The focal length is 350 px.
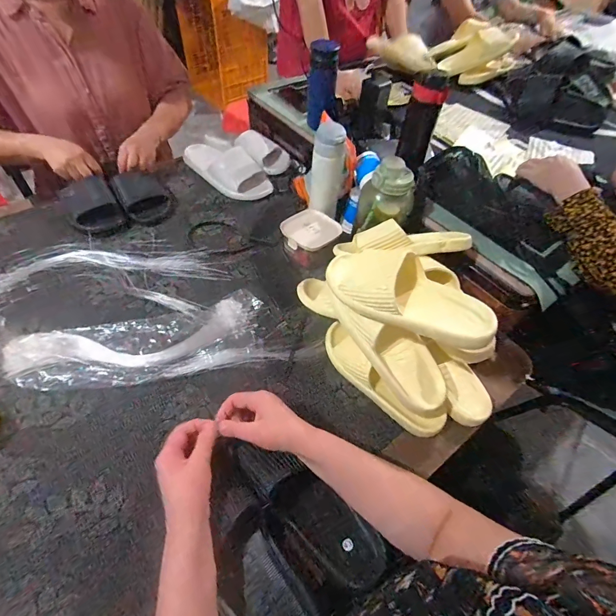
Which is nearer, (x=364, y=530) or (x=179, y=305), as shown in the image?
(x=364, y=530)

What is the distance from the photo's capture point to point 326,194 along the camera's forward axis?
75.2 cm

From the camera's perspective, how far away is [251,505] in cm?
44.8

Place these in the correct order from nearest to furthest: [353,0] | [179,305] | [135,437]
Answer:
[135,437]
[179,305]
[353,0]

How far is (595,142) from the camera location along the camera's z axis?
963 mm

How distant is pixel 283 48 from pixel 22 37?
0.752 metres

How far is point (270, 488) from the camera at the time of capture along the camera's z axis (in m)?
0.464

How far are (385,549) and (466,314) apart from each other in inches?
12.76

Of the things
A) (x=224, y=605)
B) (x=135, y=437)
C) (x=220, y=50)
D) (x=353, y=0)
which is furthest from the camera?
(x=220, y=50)

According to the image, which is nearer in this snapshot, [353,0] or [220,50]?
[353,0]

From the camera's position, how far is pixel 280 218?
0.839m

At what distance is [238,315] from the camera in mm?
652

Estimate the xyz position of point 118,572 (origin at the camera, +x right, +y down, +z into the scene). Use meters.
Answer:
(-0.228, 0.319, 0.428)

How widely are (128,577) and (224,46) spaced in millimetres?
2808

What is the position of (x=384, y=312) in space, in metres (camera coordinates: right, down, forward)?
(0.108, 0.007, 0.502)

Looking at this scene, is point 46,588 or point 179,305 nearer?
point 46,588

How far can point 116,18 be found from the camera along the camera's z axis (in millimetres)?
817

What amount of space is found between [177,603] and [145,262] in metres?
0.583

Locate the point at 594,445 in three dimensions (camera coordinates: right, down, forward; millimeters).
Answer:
(955, 459, 1181)

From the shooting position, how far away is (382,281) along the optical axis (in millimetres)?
488

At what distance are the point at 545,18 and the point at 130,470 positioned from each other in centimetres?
225.8

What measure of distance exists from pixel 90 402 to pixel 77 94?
74.2 centimetres

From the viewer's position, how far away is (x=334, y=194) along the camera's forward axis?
754 mm
